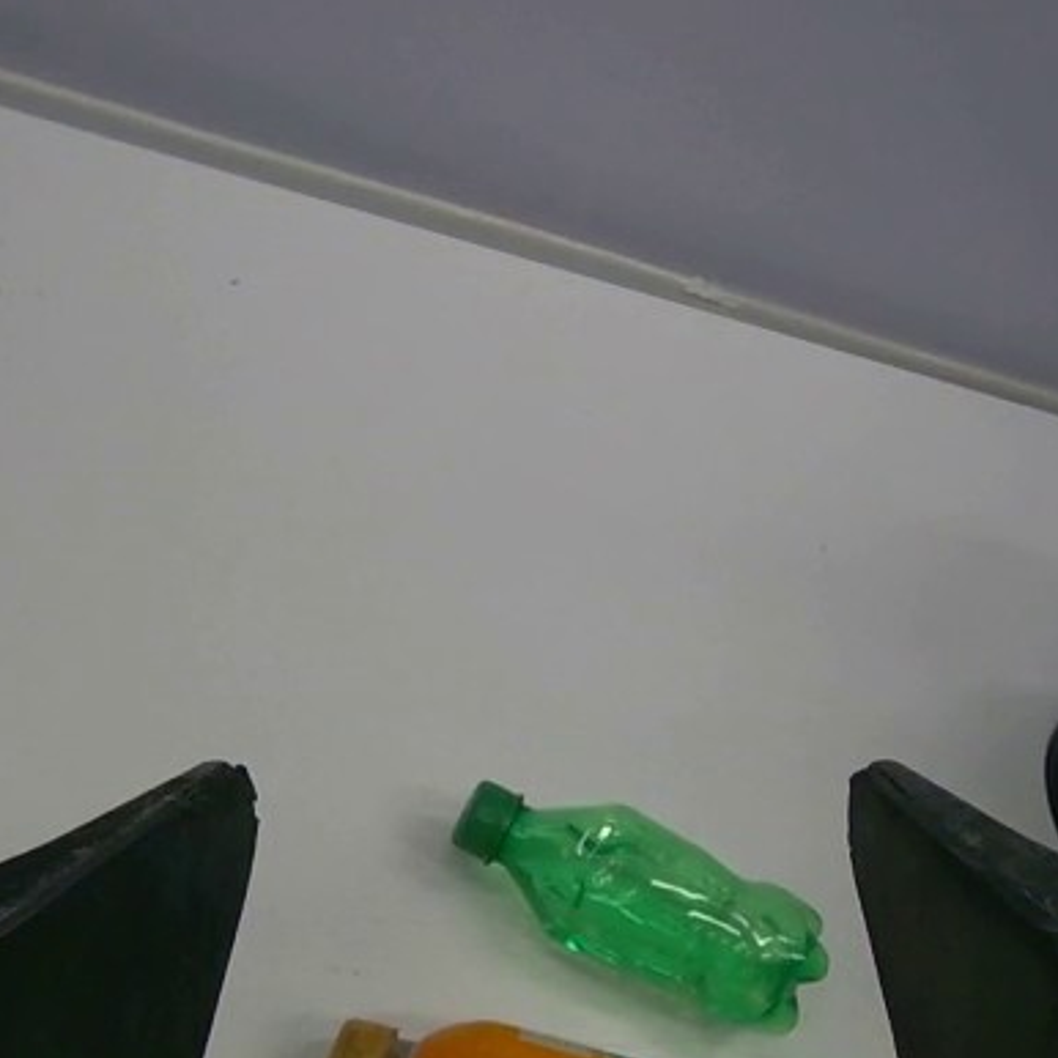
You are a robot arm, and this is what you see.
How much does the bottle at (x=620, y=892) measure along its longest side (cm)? A ruler laid along the bottle at (x=620, y=892) would read about 15.5 cm.
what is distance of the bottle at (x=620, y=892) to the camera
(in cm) Looking through the camera, the bottle at (x=620, y=892) is about 42.7 cm away.
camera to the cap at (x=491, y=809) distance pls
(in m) The cap at (x=491, y=809) lies at roughly 0.429 m from the camera.
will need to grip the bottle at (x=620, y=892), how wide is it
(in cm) For the bottle at (x=620, y=892), the width is 5.9 cm.
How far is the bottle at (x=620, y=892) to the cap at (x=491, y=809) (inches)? The distance of the bottle at (x=620, y=892) from the cap at (x=491, y=809) is about 2.4 in.
